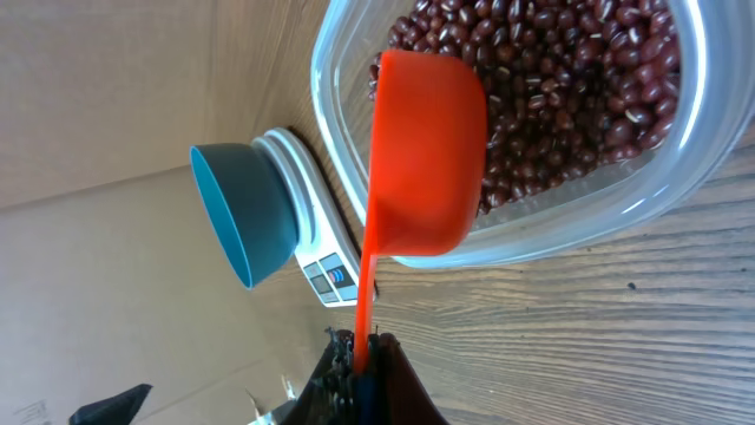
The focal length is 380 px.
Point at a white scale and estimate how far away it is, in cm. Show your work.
Pixel: (326, 254)
Edge pixels: (270, 131), (349, 305)
Size in the image = sqrt((349 - 270)^2 + (305 - 131)^2) = 191 px
Actual size: about 21.3 cm
Depth = focal length * actual size / size in the image = 380 * 21.3 / 191 = 42.4 cm
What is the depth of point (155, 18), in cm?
51.5
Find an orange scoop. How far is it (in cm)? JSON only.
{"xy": [409, 167], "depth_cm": 10.0}
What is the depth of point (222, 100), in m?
0.672
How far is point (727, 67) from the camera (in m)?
0.066
